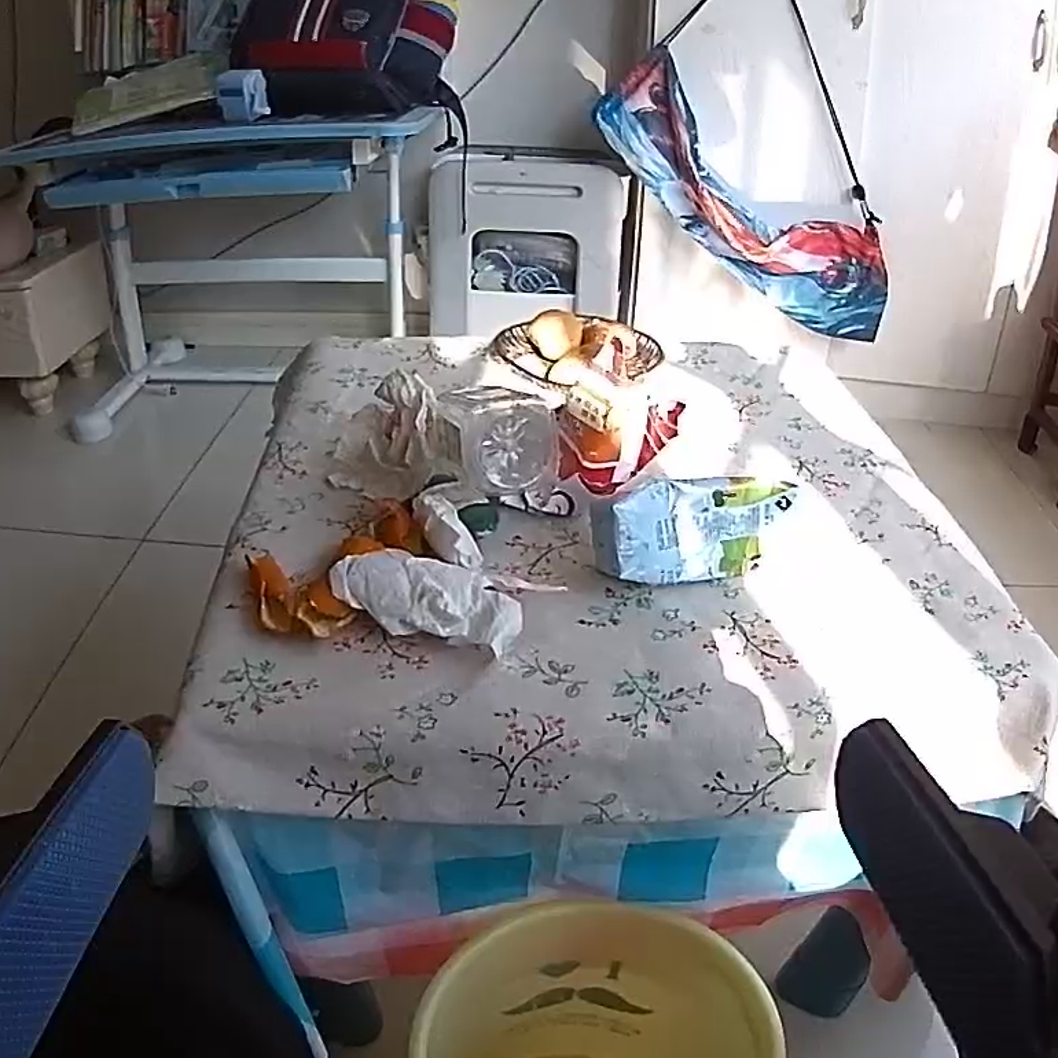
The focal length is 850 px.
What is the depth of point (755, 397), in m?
0.72
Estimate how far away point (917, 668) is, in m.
0.42
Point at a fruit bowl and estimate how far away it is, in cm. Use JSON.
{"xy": [577, 348], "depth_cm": 75.6}
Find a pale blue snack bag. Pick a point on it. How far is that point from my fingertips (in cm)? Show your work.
Where the fingertips would meet: at (487, 710), depth ≈ 13.1 cm
Pale blue snack bag: at (680, 533), depth ≈ 49.1 cm
Ahead = object depth − fingertip depth = 49.1 − 13.1 = 36.0 cm
Right of the fingertips ≈ 11.3 cm
Down from the fingertips ≈ -0.8 cm
Distance = √(ahead² + right² + down²) = √(36.0² + 11.3² + (-0.8)²) = 37.7 cm
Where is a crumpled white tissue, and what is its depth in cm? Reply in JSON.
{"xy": [426, 598], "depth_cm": 44.4}
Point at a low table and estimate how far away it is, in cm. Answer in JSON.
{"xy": [632, 698], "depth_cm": 41.6}
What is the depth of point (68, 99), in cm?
161.0
